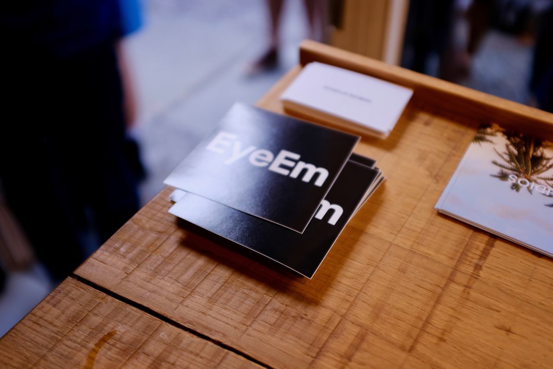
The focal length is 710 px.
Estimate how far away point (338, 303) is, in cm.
41.5
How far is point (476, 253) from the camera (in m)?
0.436
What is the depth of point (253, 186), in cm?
46.2
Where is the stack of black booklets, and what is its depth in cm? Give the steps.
Position in the image: (274, 186)
Edge pixels: (170, 174), (370, 194)
Apparent span = √((370 - 170)² + (194 - 174)²) = 201 px
True span ≈ 13.2 cm
Depth = focal length · true span / apparent span = 710 · 13.2 / 201 = 46.6 cm
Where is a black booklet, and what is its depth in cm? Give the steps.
Position in the image: (284, 237)
Edge pixels: (171, 212), (381, 181)
Apparent span = √((381 - 171)² + (212 - 181)²) = 212 px
True span ≈ 13.3 cm
Depth = focal length · true span / apparent span = 710 · 13.3 / 212 = 44.5 cm
